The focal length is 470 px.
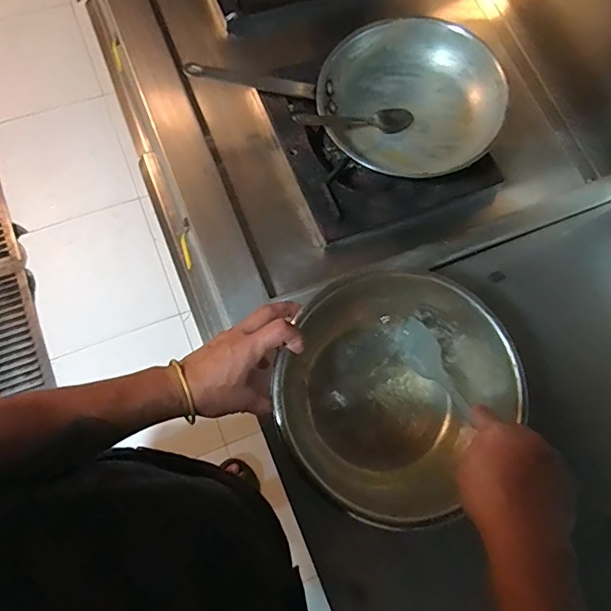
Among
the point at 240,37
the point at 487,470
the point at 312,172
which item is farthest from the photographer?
the point at 240,37

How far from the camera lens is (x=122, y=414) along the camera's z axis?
41.8 centimetres

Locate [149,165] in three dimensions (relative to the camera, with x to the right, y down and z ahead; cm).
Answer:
(-30.2, -27.1, 90.8)

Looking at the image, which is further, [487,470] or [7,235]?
[7,235]

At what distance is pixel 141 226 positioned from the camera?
4.639 ft

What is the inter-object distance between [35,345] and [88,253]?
0.972 feet

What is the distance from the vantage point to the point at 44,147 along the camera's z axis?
57.54 inches

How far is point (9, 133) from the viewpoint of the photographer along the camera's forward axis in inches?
57.11

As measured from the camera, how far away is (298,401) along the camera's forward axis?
58.2 cm

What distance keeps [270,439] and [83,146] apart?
1.290 metres

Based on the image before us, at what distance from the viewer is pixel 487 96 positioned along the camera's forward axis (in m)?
0.679

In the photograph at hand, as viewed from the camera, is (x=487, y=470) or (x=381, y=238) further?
(x=381, y=238)

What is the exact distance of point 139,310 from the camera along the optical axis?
135.8 cm

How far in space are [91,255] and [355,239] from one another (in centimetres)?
98.5

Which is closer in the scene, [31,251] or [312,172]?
[312,172]

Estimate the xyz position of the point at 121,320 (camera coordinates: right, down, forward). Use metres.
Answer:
(-0.529, 0.042, 1.347)

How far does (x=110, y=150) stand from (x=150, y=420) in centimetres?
127.4

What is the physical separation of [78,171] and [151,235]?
1.062ft

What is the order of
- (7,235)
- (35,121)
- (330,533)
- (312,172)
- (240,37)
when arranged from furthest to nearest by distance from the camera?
(35,121) → (7,235) → (240,37) → (312,172) → (330,533)

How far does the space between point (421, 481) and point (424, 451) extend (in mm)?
36

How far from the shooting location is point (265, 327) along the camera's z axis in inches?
18.96

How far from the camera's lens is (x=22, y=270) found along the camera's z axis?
1.344 meters

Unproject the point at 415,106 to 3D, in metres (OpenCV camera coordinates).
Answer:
(0.171, -0.307, 0.727)
